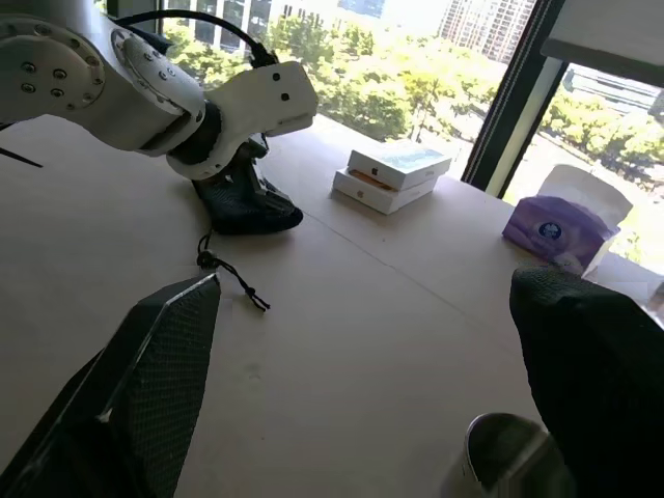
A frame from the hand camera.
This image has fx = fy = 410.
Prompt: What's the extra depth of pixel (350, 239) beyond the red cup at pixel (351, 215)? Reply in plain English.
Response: This image doesn't seem to have a red cup in it.

Prompt: Is pixel (440, 203) nearer the camera than the cup is?
Response: no

Prompt: Pixel (536, 22) or pixel (557, 319), farther from camera? Reply in plain English.
Response: It's pixel (536, 22).

